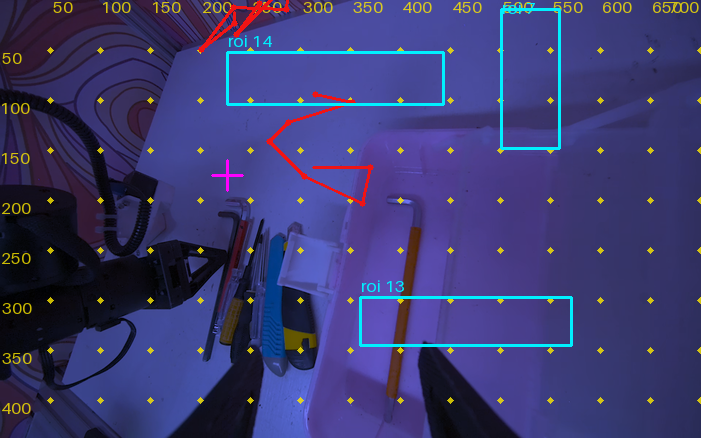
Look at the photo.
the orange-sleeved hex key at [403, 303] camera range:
25.4 centimeters
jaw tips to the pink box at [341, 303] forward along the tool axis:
11.2 centimeters
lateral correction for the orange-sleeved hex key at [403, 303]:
right
